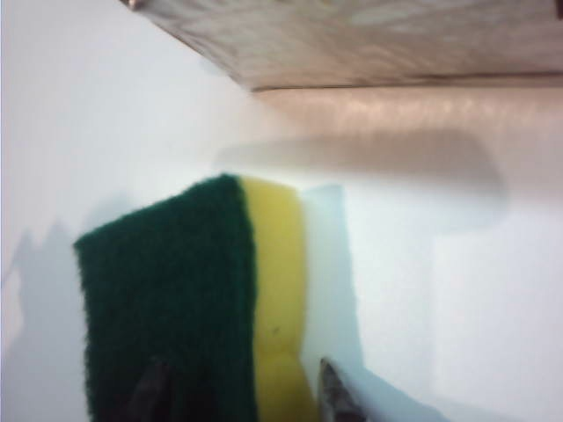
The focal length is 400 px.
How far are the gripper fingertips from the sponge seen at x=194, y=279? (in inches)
1.0 in
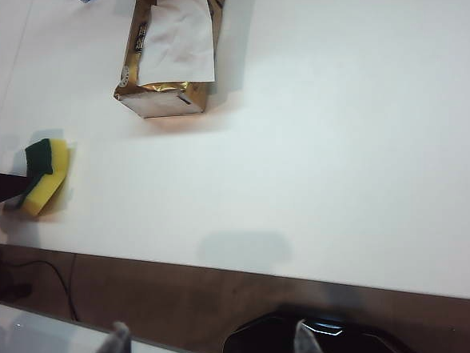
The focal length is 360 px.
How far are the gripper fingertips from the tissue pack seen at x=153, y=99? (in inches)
14.3 in
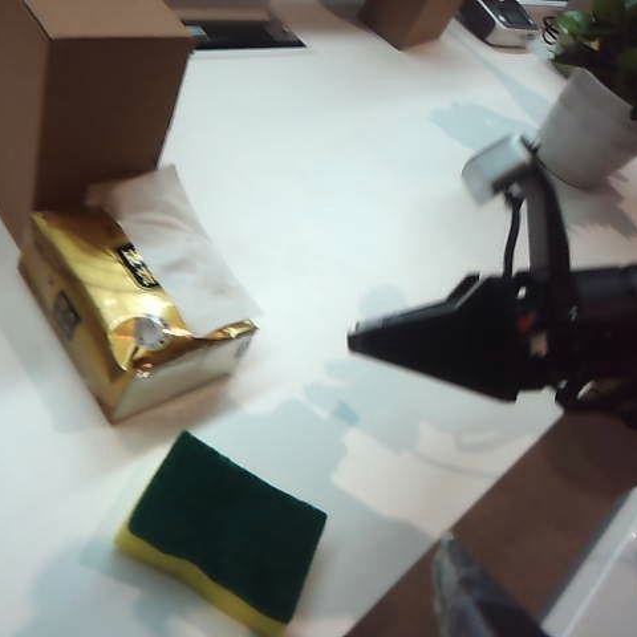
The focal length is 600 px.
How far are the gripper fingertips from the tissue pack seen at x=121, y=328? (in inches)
10.6 in
